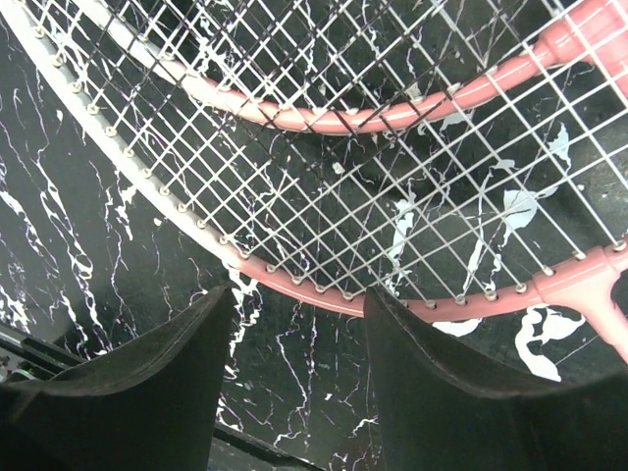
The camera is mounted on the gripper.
- point (348, 343) camera depth: 0.257 metres
- point (501, 369) distance to camera: 0.079 metres
- point (48, 364) camera distance: 0.456 metres
- depth of point (627, 312): 0.180 metres
- sensor-to-point (624, 242) distance: 0.153 metres
- further back: point (142, 383) or point (293, 358): point (293, 358)
